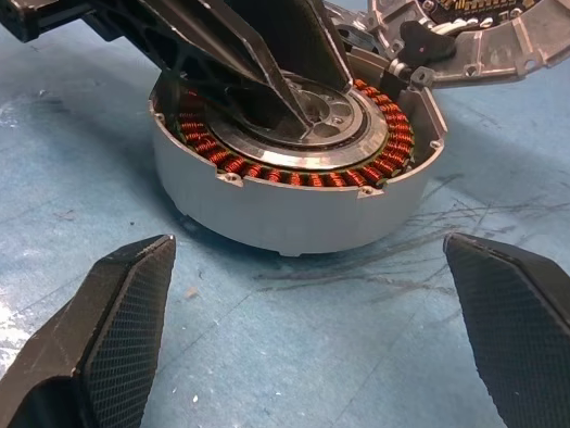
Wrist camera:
Question: Guess how far the point at (262,329) is from the lens. Roughly is fine. Say it as you would aloud.
Answer: twelve centimetres

Question: Find the distance between the point at (60,170) and the camera. Roughly is fine. Say it as you would aloud.
Answer: fifteen centimetres

Question: Please verify whether the lens is less than 30 centimetres from the point at (313,24). (Y/N)
Answer: Y

